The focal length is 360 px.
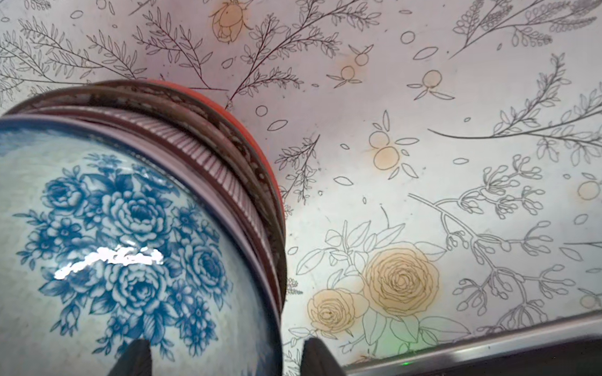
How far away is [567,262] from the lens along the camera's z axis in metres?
0.22

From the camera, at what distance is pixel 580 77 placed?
0.20 m

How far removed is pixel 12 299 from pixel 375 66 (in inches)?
7.35

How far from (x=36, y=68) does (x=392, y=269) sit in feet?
0.77

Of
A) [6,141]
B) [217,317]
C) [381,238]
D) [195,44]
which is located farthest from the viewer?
[381,238]

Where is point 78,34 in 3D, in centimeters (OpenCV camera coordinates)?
(-12.8, -8.3, 18.2)

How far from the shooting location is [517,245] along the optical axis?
215 mm

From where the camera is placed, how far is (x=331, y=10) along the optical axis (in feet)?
0.60

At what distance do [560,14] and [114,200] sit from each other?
0.21 meters

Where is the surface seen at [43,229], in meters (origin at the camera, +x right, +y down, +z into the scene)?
(-0.095, 0.015, 0.119)

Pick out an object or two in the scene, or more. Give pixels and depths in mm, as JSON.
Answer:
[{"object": "top bowl", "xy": [74, 266], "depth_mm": 131}]

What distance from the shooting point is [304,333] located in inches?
8.96

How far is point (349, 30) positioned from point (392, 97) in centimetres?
3.9

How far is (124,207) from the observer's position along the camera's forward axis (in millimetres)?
124

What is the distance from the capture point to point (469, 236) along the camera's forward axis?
21.4 centimetres

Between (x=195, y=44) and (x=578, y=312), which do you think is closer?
(x=195, y=44)

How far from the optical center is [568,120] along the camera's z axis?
200 millimetres

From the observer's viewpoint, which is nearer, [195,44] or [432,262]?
[195,44]
